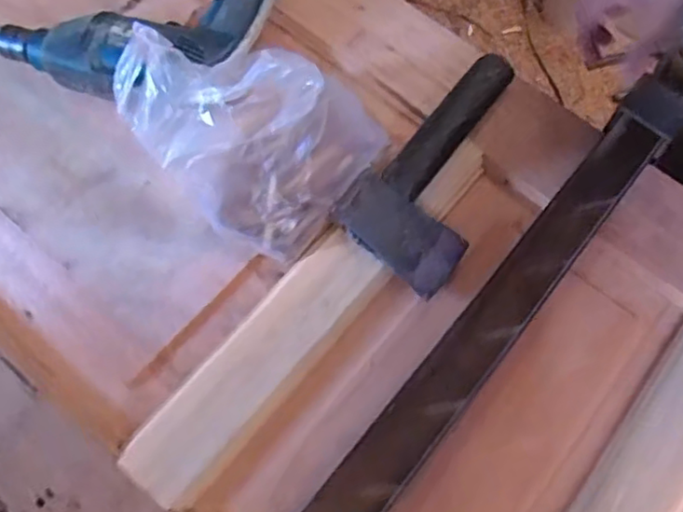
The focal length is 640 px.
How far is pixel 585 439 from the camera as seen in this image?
20.59 inches

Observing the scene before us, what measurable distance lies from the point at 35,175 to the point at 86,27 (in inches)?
5.78

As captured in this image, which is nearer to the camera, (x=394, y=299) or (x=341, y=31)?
(x=394, y=299)

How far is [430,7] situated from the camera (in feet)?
6.093

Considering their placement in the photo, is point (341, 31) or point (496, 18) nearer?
point (341, 31)

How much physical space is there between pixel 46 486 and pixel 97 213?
0.784 ft

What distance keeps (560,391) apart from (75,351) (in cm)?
41.3

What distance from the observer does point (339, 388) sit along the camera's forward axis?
0.544m

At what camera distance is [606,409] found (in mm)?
533

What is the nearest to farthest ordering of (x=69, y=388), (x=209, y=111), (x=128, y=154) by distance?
(x=209, y=111) < (x=69, y=388) < (x=128, y=154)

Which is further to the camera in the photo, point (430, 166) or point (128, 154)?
point (128, 154)

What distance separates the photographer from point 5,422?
0.545 metres

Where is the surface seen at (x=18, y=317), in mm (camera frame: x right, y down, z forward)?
(-272, 52, 584)

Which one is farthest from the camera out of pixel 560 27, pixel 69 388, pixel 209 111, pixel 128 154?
pixel 560 27

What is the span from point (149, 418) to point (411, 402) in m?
0.212

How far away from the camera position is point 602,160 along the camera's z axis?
0.581 meters

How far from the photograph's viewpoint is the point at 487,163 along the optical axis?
0.609 m

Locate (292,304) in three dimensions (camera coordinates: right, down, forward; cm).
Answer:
(-4.1, 4.2, 56.9)

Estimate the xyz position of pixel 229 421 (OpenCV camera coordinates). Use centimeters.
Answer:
(-8.7, 13.1, 52.7)

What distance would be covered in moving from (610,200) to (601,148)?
0.163 feet

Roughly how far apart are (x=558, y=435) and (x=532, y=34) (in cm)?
154.5

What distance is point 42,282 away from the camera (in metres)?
0.593

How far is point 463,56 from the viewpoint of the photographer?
2.098 feet
